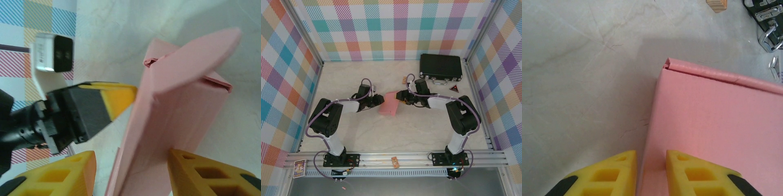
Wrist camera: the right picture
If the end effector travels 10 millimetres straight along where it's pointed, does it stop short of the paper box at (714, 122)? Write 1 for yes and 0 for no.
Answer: 1
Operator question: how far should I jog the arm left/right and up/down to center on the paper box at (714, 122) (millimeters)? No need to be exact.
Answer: Right 42 millimetres; up 11 millimetres.
